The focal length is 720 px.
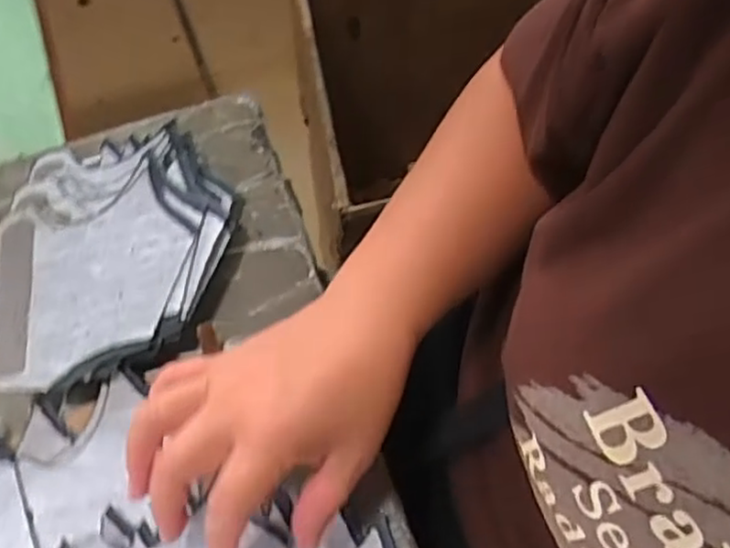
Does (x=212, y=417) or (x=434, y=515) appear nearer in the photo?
(x=212, y=417)

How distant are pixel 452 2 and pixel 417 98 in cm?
13.9

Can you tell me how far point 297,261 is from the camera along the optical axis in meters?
0.449

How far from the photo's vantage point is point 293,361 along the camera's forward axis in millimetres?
330

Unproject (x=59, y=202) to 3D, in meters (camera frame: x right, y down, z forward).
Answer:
(-0.181, -0.042, 0.423)

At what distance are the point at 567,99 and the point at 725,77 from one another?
0.263 ft

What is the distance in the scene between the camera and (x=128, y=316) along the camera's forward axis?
401mm

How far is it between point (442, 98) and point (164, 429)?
27.89 inches

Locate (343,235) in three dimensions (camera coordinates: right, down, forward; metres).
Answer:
(-0.019, -0.034, 0.650)

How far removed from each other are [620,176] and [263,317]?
238 mm

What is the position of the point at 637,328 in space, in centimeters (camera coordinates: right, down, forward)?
(10.0, 2.0, 26.7)

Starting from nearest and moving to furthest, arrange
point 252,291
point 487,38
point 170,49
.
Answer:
1. point 252,291
2. point 487,38
3. point 170,49

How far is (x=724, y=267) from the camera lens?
9.43 inches

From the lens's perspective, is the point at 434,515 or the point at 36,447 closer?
the point at 36,447

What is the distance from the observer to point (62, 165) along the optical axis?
0.449 metres

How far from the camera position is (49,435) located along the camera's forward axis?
0.397 metres

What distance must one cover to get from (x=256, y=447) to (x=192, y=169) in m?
0.206

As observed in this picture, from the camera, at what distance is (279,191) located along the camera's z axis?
469 mm

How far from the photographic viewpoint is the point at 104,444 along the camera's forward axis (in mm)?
397

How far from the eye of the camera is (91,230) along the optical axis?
415 mm

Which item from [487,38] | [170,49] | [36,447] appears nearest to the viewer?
[36,447]

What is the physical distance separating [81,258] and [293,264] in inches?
4.91

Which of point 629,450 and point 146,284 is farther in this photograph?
point 146,284
